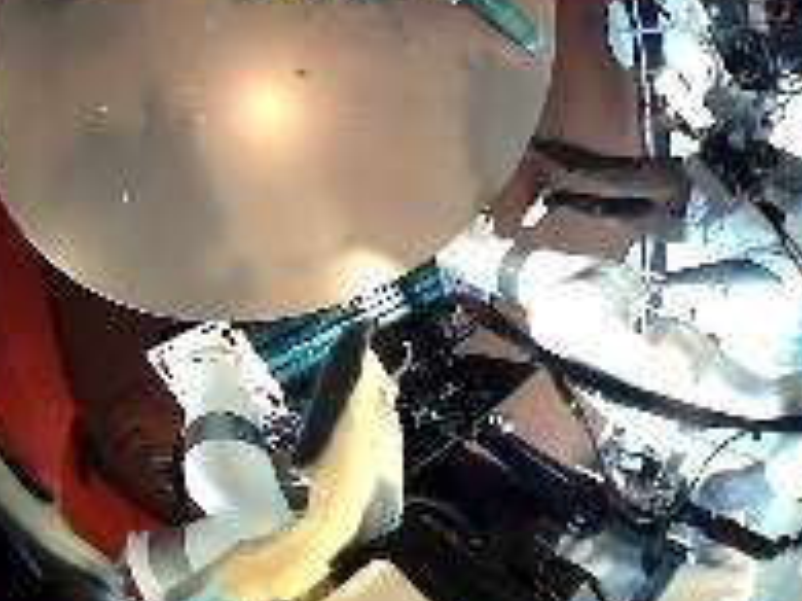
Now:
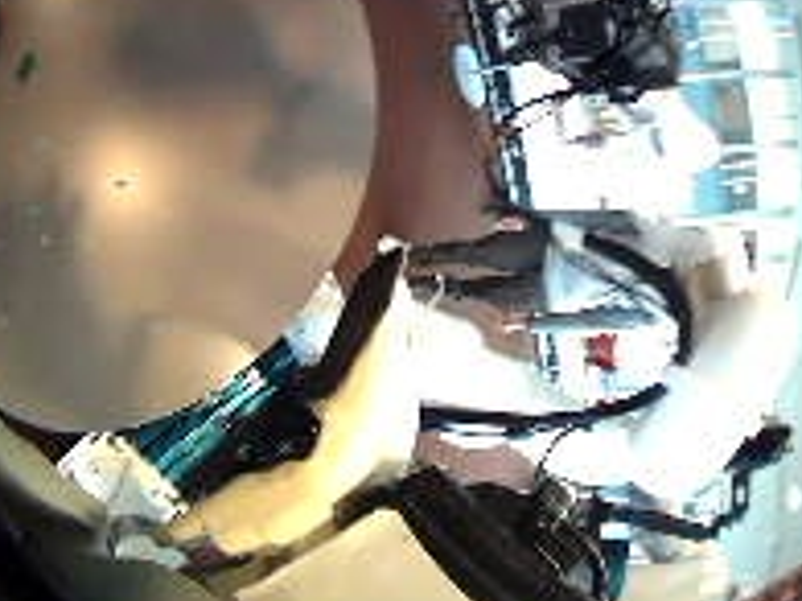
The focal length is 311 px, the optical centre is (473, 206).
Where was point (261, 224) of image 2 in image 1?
[431, 145]
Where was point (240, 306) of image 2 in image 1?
[398, 223]
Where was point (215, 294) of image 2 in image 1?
[376, 206]
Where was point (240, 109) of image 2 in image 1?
[421, 28]
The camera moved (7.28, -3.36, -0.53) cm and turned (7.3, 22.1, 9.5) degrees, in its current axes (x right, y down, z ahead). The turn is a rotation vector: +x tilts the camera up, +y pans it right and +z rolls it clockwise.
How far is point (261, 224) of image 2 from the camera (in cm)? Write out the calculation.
In image 1: (431, 145)
Lens distortion: too large to triangulate
Depth by eye: about 37.8 cm
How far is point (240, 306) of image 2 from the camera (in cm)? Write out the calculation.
In image 1: (398, 223)
Lens distortion: too large to triangulate
Depth by eye: about 33.6 cm
